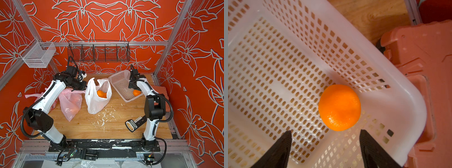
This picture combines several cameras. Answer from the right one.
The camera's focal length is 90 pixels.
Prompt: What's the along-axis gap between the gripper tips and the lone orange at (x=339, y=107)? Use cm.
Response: 6.1

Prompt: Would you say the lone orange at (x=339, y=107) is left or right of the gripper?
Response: right

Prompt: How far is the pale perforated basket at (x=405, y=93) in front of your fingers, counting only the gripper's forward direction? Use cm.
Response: 3.2

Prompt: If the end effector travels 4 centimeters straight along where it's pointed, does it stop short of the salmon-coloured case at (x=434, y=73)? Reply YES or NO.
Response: YES.

